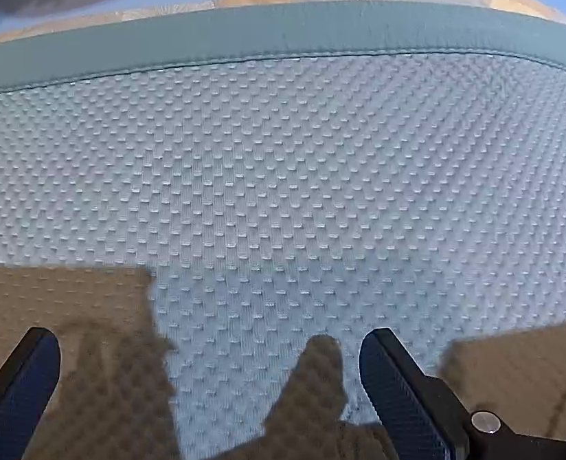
distance camera to pixel x=10, y=128: 16.8 centimeters
distance camera to pixel x=314, y=334: 13.9 centimeters
distance camera to pixel x=514, y=374: 13.5 centimeters
distance camera to pixel x=234, y=364: 13.2 centimeters
